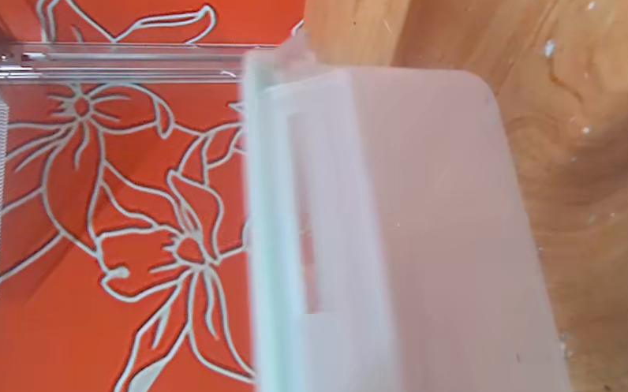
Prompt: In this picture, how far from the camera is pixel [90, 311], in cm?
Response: Depth: 64.6 cm.

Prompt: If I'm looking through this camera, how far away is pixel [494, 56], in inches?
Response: Somewhere near 6.7 in.

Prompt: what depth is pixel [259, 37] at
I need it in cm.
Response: The camera is 73.2 cm from pixel [259, 37].

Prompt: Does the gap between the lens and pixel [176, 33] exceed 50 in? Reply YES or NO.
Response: NO

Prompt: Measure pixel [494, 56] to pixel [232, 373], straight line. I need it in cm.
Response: roughly 54.3 cm

